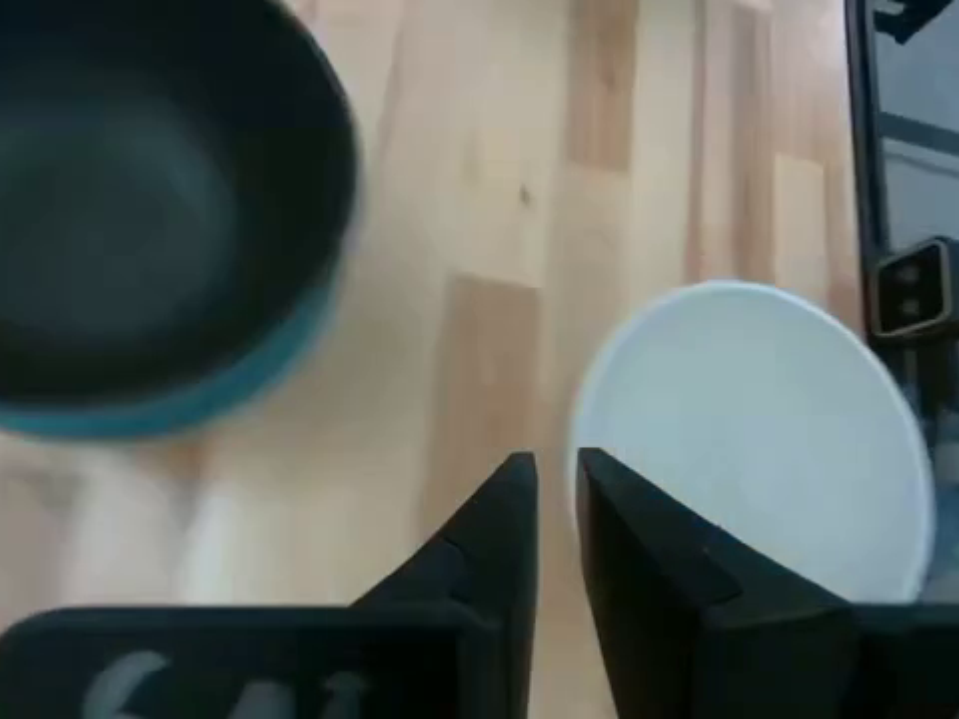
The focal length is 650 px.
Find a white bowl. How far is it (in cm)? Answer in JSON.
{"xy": [768, 440], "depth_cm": 30.3}
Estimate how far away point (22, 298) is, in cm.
19.6
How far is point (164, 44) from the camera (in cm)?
20.5
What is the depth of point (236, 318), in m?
0.20
